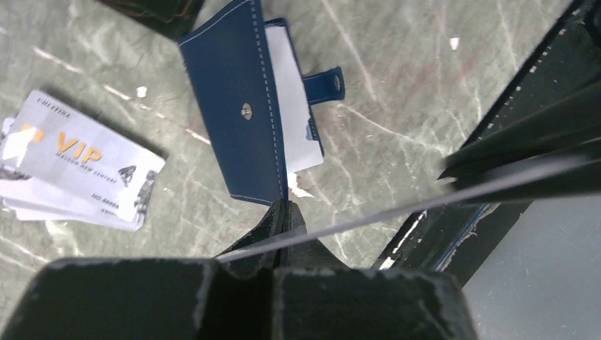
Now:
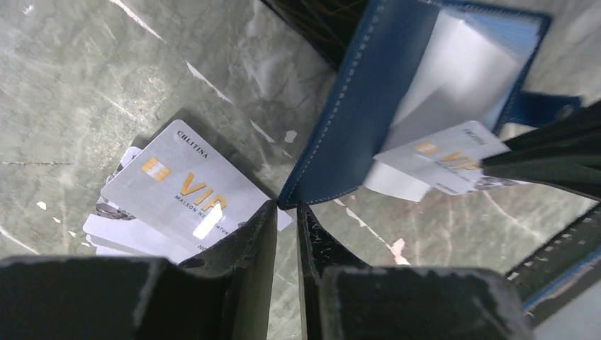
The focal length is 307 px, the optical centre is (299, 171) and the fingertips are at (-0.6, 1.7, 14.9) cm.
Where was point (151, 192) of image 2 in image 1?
[35, 152]
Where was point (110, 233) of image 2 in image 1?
[16, 193]
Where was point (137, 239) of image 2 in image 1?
[39, 195]
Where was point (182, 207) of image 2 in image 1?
[65, 162]
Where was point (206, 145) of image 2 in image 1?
[65, 107]
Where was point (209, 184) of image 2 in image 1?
[80, 139]
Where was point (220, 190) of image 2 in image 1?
[91, 143]
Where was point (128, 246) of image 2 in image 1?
[35, 203]
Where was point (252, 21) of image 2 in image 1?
[72, 5]
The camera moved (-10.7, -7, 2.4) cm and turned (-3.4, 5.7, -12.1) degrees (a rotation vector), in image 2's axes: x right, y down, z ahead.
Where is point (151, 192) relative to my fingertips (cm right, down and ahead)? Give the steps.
Match in image 1: (35, 152)
Lens distortion: small
Corrected for the turn = (35, 152) rotated by (3.4, -5.7, 12.1) degrees = (-13, 66)
Parallax in x = -13 − 151 = -164 px
Pixels from centre = -13 − 299 = -312 px
Depth = (focal length × move right − pixels from centre × move ahead) ÷ parallax = (307 × (-10.7) − (-312) × 2.4) ÷ (-164) = (-3284.9 − (-748.8)) ÷ (-164) = -2536.1 ÷ (-164) = 15.5 cm
Right of the camera = (x − centre x) × depth ÷ focal length = (151 − 299) × 15.5 ÷ 307 = -7.5 cm
Down from the camera = (y − centre y) × depth ÷ focal length = (192 − 171) × 15.5 ÷ 307 = 1.1 cm
From the fingertips = (right, down, depth) − fingertips = (-7.5, 1.1, 15.5) − (-0.6, 1.7, 14.9) = (-6.9, -0.6, 0.6) cm
If I closed now, would that point be between the fingertips? no
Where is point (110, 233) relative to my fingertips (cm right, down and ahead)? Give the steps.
Match in image 1: (16, 193)
Lens distortion: small
Corrected for the turn = (16, 193) rotated by (3.4, -5.7, 12.1) degrees = (-44, 106)
Parallax in x = -44 − 110 = -154 px
Pixels from centre = -44 − 299 = -343 px
Depth = (focal length × move right − pixels from centre × move ahead) ÷ parallax = (307 × (-10.7) − (-343) × 2.4) ÷ (-154) = (-3284.9 − (-823.2)) ÷ (-154) = -2461.7 ÷ (-154) = 16.0 cm
Right of the camera ≈ -10.0 cm
Down from the camera ≈ 3.2 cm
From the fingertips = (right, down, depth) − fingertips = (-10.0, 3.2, 16.0) − (-0.6, 1.7, 14.9) = (-9.4, 1.5, 1.1) cm
If I closed now, would that point be between the fingertips? no
